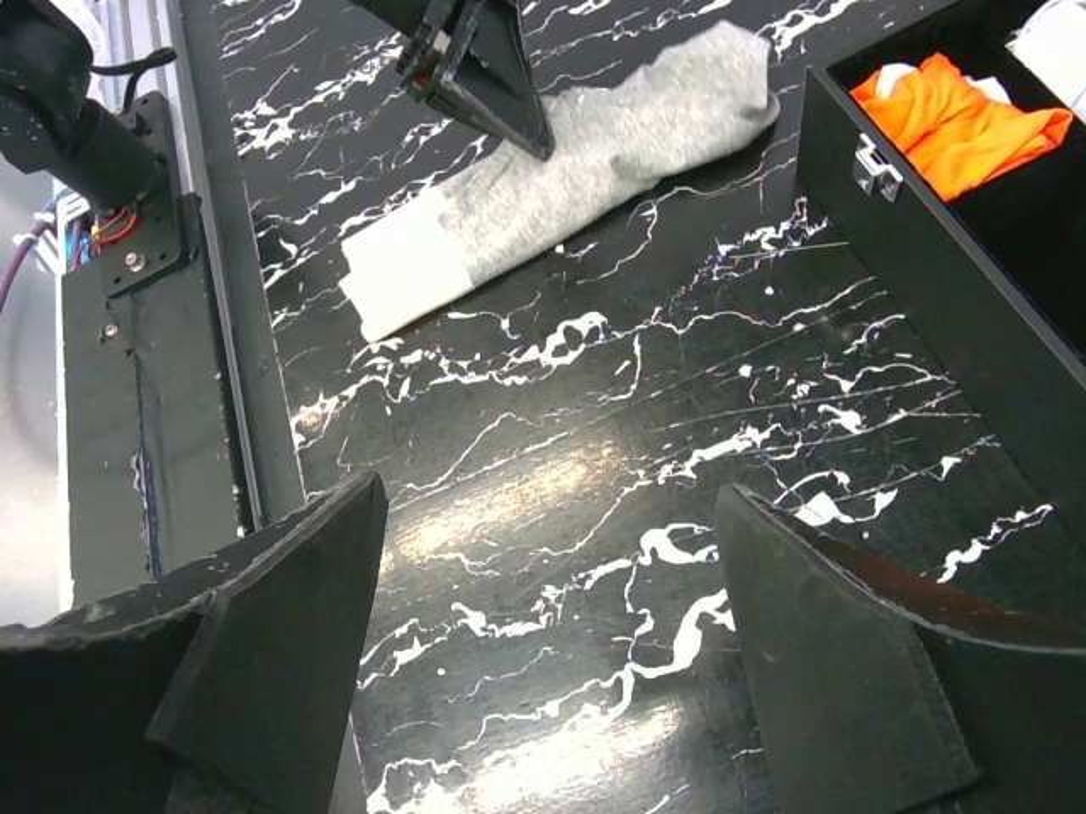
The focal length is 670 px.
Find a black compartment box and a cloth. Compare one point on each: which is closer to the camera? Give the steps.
Black compartment box: pixel (981, 270), depth ≈ 25.7 cm
Cloth: pixel (696, 105), depth ≈ 38.7 cm
Compare the depths: 25.7 < 38.7
Closer to the camera: black compartment box
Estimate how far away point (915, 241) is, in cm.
29.2
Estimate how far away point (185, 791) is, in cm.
7.2
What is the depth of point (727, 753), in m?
0.286
